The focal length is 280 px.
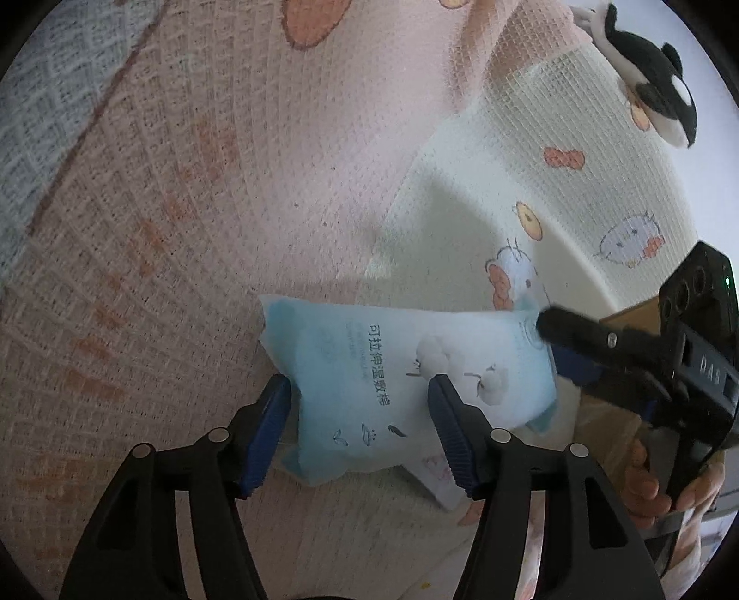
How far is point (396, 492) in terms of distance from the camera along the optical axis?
143 millimetres

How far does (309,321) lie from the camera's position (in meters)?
0.12

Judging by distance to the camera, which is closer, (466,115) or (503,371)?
(503,371)

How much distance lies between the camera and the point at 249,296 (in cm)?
14.6

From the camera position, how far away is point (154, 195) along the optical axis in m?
0.07

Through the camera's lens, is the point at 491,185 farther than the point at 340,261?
Yes

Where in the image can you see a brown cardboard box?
(632, 313)

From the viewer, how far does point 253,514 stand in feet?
0.36

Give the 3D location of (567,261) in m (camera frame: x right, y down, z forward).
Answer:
(0.293, -0.068, 0.333)

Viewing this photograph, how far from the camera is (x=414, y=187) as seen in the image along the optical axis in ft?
0.75

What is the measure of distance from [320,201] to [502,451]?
17.5 cm

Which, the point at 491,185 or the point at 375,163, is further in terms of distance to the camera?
the point at 491,185

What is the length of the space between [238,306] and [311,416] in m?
0.07

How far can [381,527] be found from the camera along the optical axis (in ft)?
0.43

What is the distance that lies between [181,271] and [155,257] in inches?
0.70

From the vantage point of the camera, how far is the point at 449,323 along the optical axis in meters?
0.14

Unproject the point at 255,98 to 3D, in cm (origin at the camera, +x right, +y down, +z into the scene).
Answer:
(-4.4, -8.5, 8.5)

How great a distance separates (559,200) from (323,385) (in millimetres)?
405

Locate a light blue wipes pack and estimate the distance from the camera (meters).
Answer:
(384, 368), 0.121 meters
